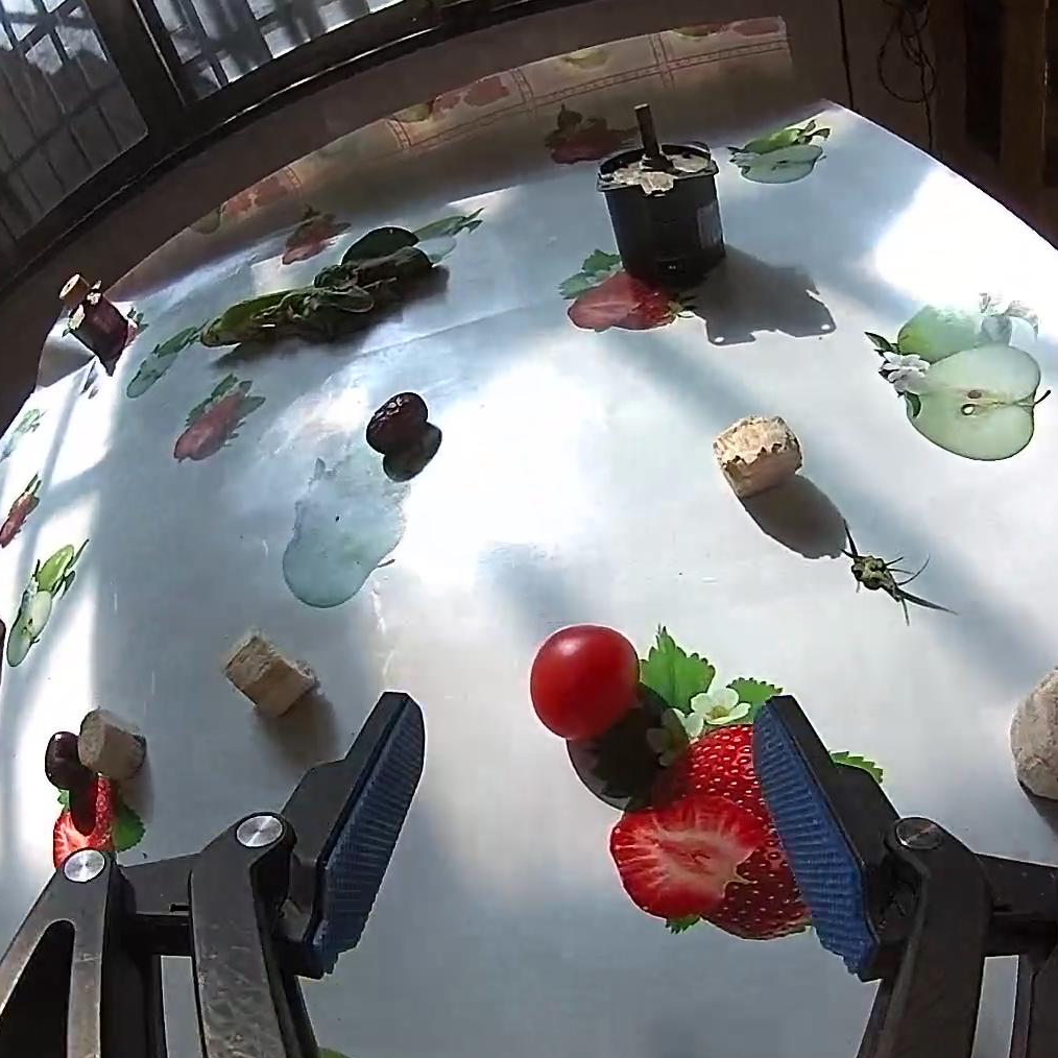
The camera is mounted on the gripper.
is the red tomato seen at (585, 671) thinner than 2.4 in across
Yes
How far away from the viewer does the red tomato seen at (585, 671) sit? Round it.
6 in
